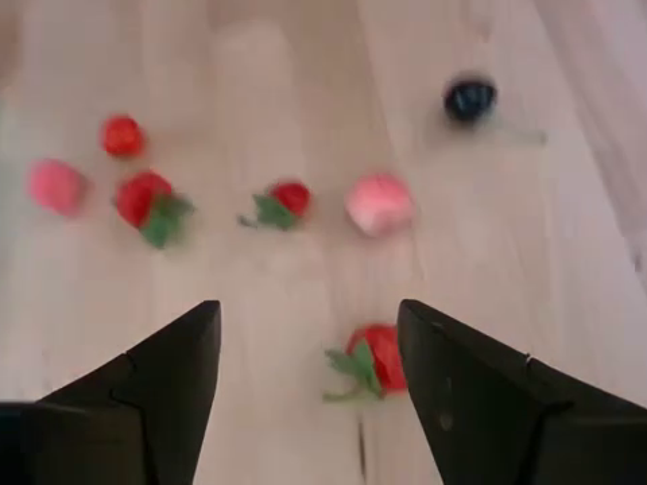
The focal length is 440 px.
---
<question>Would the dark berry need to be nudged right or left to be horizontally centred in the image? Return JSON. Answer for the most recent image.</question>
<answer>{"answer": "left"}</answer>
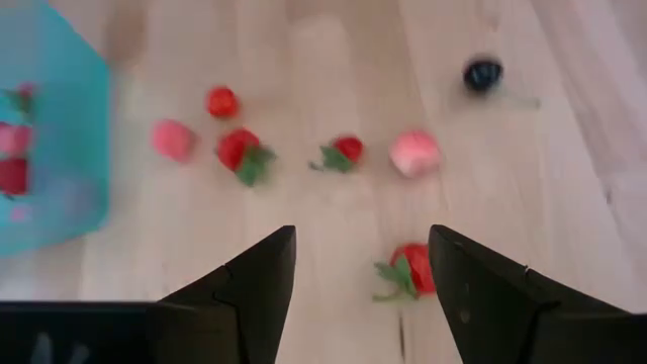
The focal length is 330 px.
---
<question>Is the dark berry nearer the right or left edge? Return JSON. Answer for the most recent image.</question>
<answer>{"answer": "right"}</answer>
